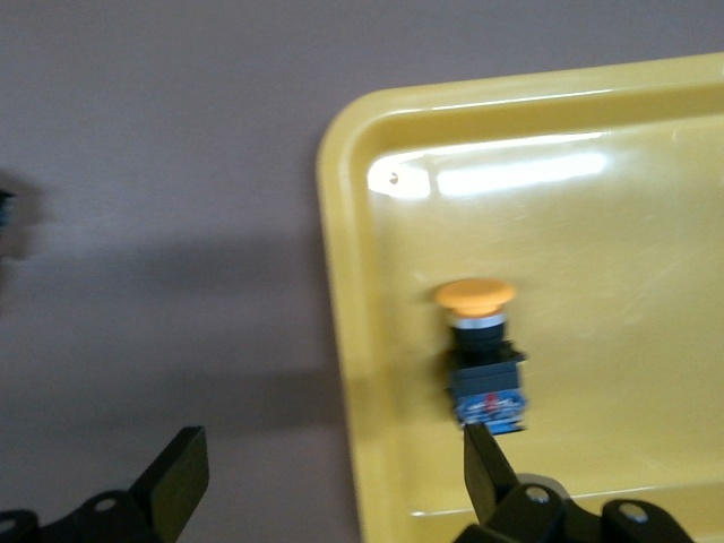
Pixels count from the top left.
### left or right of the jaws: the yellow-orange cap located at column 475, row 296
right

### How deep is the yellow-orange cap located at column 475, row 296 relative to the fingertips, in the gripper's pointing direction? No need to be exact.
6 centimeters

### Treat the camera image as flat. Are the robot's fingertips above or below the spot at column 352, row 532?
above

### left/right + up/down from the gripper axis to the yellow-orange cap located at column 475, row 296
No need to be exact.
right: 7 centimeters, up: 4 centimeters

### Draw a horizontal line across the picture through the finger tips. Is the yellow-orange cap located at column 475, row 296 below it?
no

